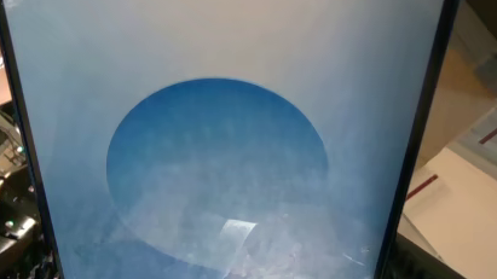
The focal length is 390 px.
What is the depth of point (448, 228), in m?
2.516
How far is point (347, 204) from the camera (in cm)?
9.3
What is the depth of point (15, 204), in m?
0.420
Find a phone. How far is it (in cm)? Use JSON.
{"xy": [223, 28], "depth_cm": 7.7}
